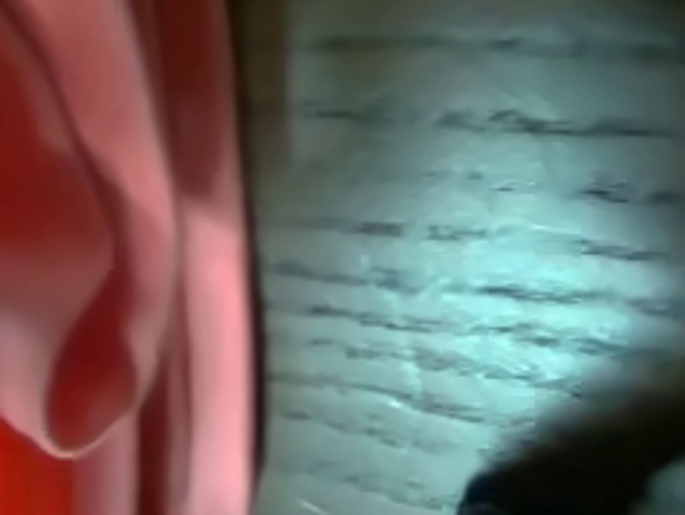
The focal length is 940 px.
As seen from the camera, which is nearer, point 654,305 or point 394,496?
point 654,305

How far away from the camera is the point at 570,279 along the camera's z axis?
83 mm

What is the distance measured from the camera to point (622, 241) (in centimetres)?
7.9

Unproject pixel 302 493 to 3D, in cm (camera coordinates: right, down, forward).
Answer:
(-0.5, 2.6, 10.6)

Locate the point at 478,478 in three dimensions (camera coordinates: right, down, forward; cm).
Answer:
(1.2, 2.1, 9.6)

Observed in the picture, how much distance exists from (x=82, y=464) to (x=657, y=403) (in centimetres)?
5.1

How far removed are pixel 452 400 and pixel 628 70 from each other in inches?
1.37

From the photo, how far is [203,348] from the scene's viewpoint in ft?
0.314

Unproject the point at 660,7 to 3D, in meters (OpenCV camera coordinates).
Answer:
(0.021, -0.017, 0.070)

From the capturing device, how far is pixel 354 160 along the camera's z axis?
83 mm

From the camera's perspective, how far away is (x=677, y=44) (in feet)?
0.232

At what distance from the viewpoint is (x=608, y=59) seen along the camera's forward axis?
0.073 meters

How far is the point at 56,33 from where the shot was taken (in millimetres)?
74

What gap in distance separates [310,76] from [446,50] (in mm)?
11

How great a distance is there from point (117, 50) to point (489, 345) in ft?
0.136

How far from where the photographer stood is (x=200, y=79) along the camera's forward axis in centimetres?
8.1

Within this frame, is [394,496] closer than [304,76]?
No

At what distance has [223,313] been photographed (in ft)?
0.307

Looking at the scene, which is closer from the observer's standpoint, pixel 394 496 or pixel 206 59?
pixel 206 59

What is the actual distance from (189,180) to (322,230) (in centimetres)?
1.3
